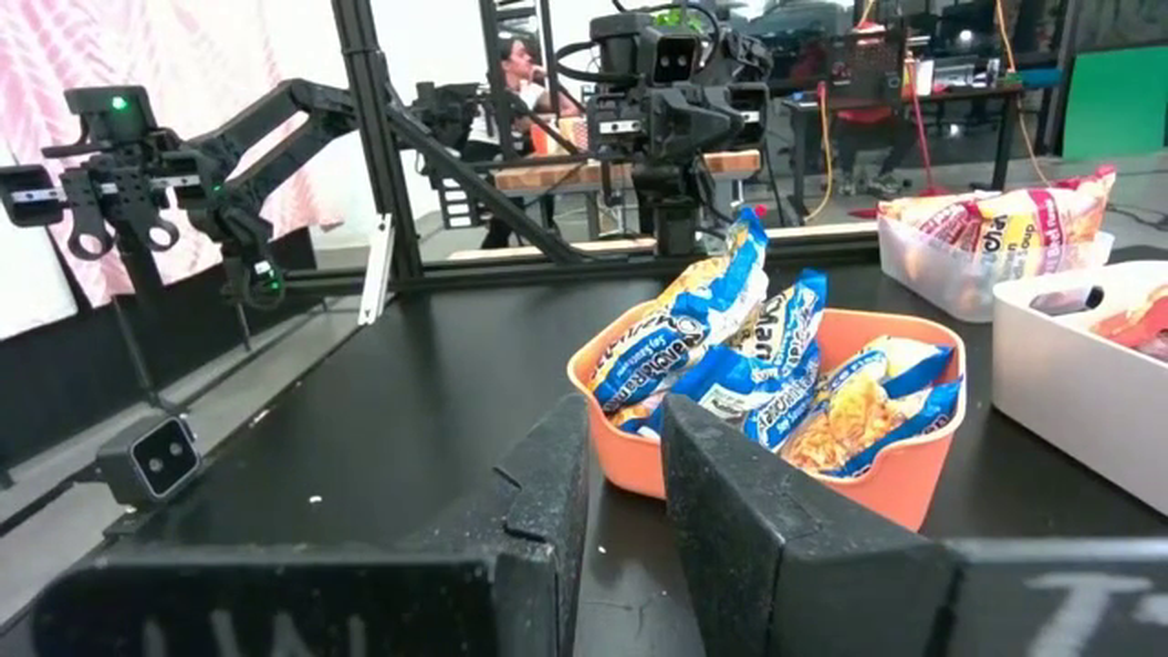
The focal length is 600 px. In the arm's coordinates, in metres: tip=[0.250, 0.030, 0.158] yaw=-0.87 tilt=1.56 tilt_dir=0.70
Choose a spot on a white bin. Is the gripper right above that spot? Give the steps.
White bin: pixel (1081, 389)
Where the gripper would land: below the image
Offset right in the image ≈ 0.254 m
Offset up in the image ≈ 0.194 m
Image right, in the arm's axes = (cos(yaw), sin(yaw)) = (cos(-0.87), sin(-0.87)) = (0.645, -0.764)
Image up, in the arm's axes = (-sin(yaw), cos(yaw)) = (0.764, 0.645)
Move = offset right × image right + offset up × image up = 0.254 × (0.645, -0.764) + 0.194 × (0.764, 0.645) = (0.312, -0.069) m
Target = tip + move = (0.250, 0.030) + (0.312, -0.069) = (0.562, -0.039) m
Distance to move = √(0.312² + (-0.069)²) = 0.320 m
Lined up (within 0.02 m)? 0.320 ≥ 0.02, so no
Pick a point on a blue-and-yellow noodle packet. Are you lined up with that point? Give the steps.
Blue-and-yellow noodle packet: pixel (699, 311)
Where the gripper would land: below the image
Offset right in the image ≈ 0.045 m
Offset up in the image ≈ 0.190 m
Image right, in the arm's axes = (cos(yaw), sin(yaw)) = (cos(-0.87), sin(-0.87)) = (0.645, -0.764)
Image up, in the arm's axes = (-sin(yaw), cos(yaw)) = (0.764, 0.645)
Move = offset right × image right + offset up × image up = 0.045 × (0.645, -0.764) + 0.190 × (0.764, 0.645) = (0.174, 0.088) m
Target = tip + move = (0.250, 0.030) + (0.174, 0.088) = (0.424, 0.118) m
Distance to move = √(0.174² + 0.088²) = 0.195 m
Lined up (within 0.02 m)? 0.195 ≥ 0.02, so no
